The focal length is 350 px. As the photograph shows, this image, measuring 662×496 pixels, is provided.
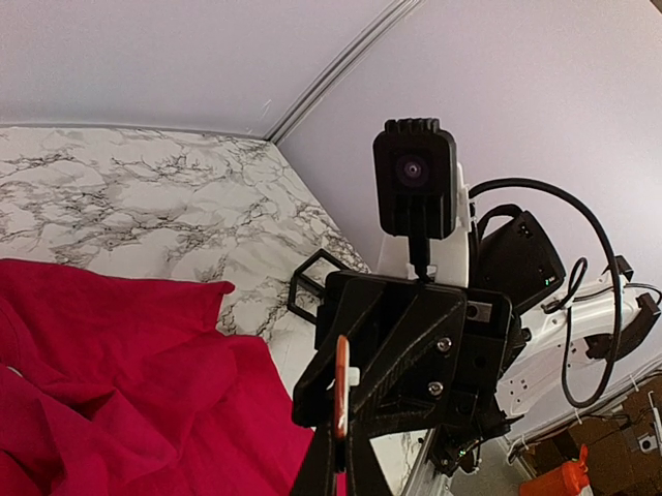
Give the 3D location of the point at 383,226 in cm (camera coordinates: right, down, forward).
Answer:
(2.2, -1.4, 16.6)

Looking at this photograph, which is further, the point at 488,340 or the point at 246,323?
the point at 246,323

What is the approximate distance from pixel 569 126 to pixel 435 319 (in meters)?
0.685

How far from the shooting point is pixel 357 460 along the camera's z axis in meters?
0.071

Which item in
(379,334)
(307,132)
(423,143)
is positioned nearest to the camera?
(423,143)

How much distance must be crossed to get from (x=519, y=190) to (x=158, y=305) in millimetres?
675

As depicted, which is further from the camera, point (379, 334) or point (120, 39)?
point (120, 39)

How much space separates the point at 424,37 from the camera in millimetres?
671

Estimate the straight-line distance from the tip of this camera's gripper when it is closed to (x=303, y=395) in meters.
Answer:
0.020

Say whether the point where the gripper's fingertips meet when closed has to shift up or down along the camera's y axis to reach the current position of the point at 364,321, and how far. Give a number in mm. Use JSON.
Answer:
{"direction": "up", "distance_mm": 25}

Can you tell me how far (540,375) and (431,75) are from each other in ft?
2.077

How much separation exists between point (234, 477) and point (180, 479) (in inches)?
2.24

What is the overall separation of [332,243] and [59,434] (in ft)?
2.080

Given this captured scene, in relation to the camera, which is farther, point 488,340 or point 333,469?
point 488,340

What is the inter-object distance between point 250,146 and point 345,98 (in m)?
0.254

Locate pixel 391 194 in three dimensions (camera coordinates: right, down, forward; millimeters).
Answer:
(25, -28, 158)

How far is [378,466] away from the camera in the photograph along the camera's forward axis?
6.8cm

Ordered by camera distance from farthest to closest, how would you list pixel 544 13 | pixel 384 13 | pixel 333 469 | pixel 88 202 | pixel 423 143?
1. pixel 384 13
2. pixel 544 13
3. pixel 88 202
4. pixel 423 143
5. pixel 333 469

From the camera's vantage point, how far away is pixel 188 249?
436mm

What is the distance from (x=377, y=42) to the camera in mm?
720

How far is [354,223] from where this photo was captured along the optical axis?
2.722 feet

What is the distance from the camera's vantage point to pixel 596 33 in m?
0.497

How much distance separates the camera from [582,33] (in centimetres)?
51.2

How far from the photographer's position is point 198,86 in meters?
0.547

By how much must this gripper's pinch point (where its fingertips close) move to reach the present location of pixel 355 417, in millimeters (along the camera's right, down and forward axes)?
(4, -4, 4)

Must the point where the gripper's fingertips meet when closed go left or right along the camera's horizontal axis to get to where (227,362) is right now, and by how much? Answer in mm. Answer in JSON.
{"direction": "left", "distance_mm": 112}

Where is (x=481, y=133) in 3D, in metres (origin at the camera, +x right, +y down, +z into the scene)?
(0.303, -0.255, 0.664)
